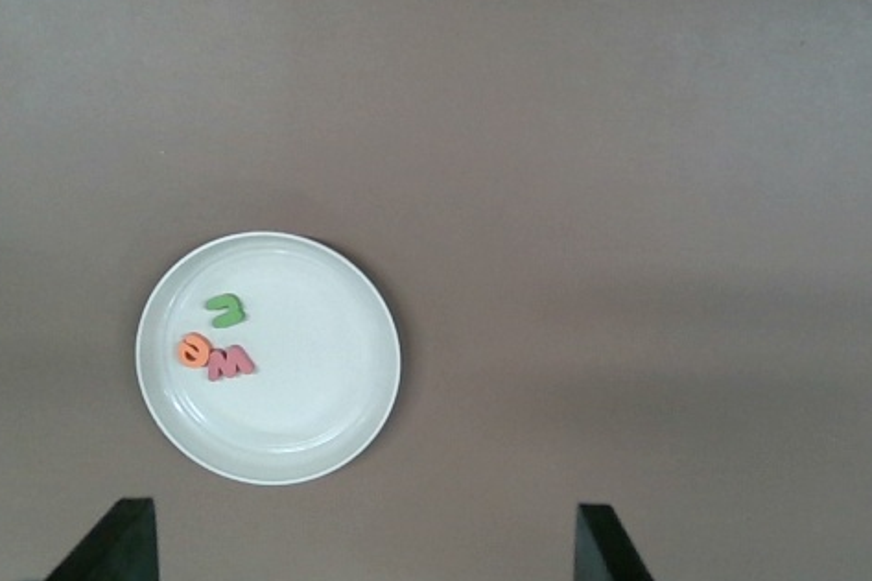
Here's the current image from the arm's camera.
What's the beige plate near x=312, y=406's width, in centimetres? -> roughly 20.0 centimetres
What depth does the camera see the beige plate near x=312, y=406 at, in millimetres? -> roughly 561 millimetres
